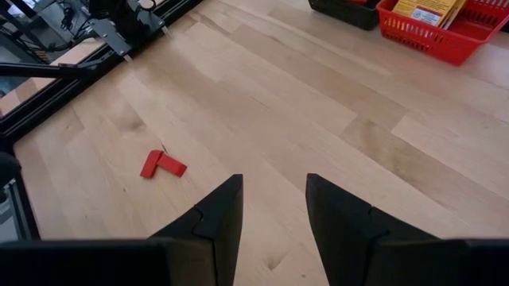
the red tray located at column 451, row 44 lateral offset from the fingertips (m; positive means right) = +0.261
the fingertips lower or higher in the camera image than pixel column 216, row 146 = lower
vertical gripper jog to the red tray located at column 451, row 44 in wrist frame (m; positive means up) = +0.057
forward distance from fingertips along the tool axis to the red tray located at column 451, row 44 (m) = 0.281
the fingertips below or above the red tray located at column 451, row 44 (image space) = below
